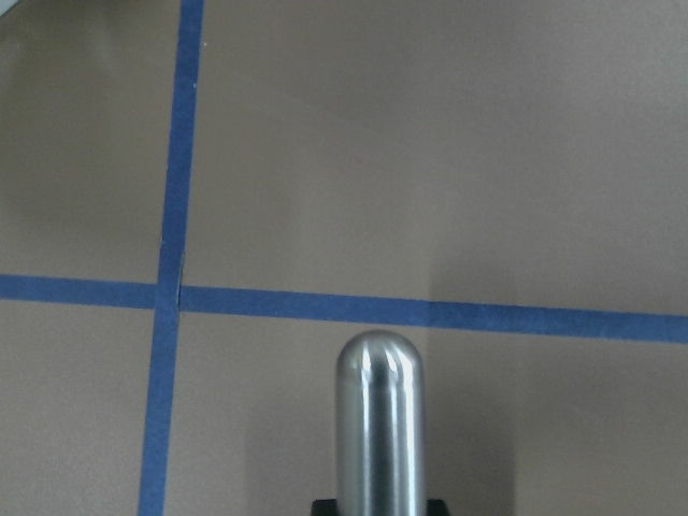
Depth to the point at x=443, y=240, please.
about 0.186 meters

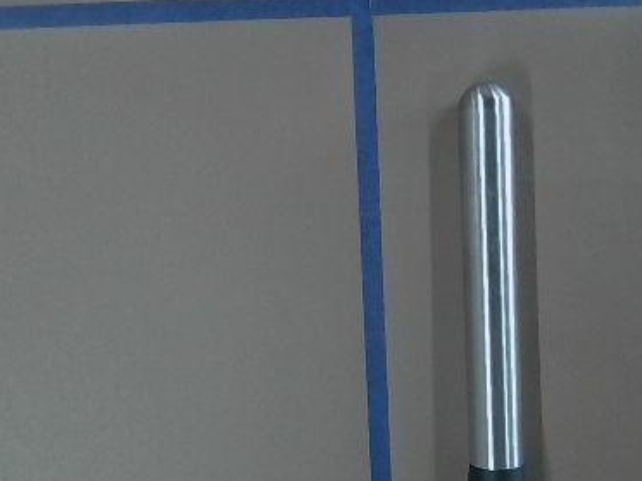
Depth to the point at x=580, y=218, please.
about 0.373 meters

